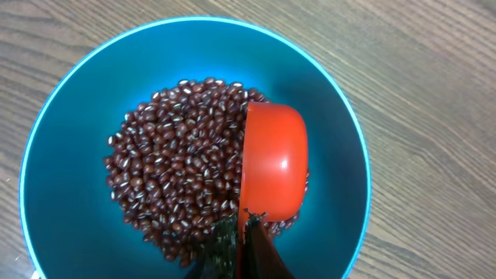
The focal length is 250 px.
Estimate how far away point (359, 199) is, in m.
0.129
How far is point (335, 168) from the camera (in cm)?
14.9
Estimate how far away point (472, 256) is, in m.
0.239
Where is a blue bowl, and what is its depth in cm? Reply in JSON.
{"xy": [83, 245], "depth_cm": 13.4}
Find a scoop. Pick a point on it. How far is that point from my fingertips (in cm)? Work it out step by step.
Where the fingertips would meet: at (245, 230), depth ≈ 9.5 cm
Scoop: at (276, 146), depth ≈ 10.7 cm
Forward = object depth − fingertip depth = 10.7 − 9.5 = 1.2 cm
Right of the fingertips ≈ 1.3 cm
Down from the fingertips ≈ -3.2 cm
Straight-line distance = √(forward² + right² + down²) = √(1.2² + 1.3² + (-3.2)²) = 3.7 cm
